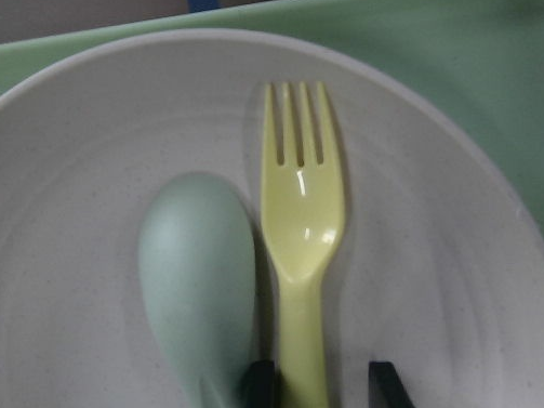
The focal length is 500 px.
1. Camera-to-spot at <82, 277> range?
0.164 meters.
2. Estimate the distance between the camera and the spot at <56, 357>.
0.166 meters.
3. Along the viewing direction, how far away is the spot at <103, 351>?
0.166 meters.
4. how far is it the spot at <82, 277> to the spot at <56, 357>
0.028 meters.
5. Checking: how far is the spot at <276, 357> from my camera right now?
0.156 meters.
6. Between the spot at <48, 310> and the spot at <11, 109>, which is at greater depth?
The spot at <48, 310>.
